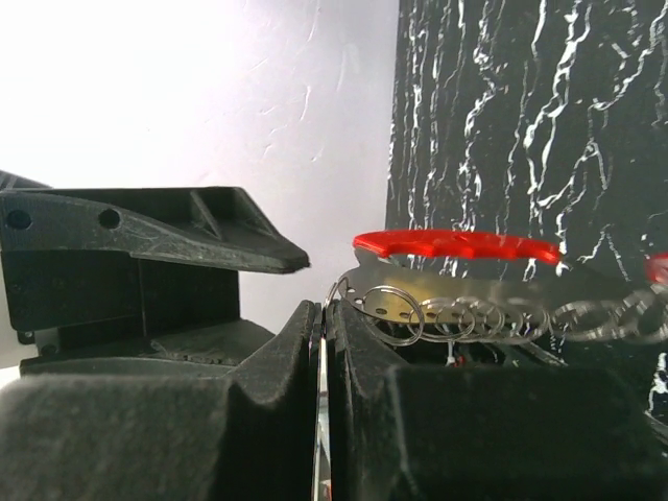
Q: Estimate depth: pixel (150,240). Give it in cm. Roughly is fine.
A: About 16 centimetres
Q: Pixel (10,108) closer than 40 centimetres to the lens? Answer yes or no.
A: No
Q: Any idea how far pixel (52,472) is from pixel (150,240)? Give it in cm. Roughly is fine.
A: About 14 centimetres
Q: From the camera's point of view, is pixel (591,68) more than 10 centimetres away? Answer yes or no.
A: Yes
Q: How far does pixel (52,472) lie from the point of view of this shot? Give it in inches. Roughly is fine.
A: About 1 inch
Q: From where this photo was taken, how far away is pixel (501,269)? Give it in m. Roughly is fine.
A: About 0.37 metres
